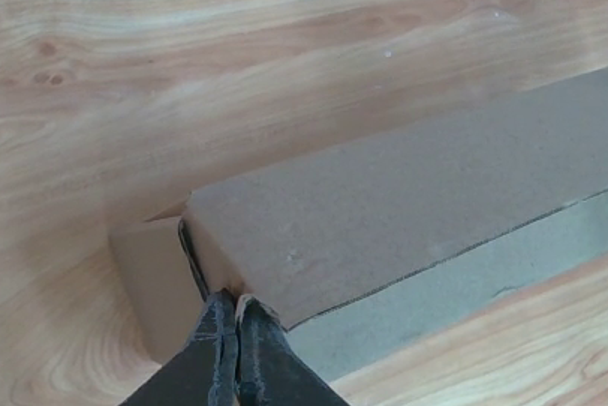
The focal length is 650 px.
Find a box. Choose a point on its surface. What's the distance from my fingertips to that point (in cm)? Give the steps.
Where the fingertips would meet: at (237, 308), depth ≈ 14.9 cm
Box: at (397, 226), depth ≈ 13.9 cm
Forward = object depth - fingertip depth = 13.9 - 14.9 = -1.0 cm
Right of the fingertips ≈ 3.4 cm
Down from the fingertips ≈ -1.9 cm
Total distance = √(forward² + right² + down²) = √((-1.0)² + 3.4² + (-1.9)²) = 4.0 cm
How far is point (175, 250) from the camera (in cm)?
16.8
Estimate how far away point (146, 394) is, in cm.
8.9
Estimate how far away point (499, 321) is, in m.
0.301
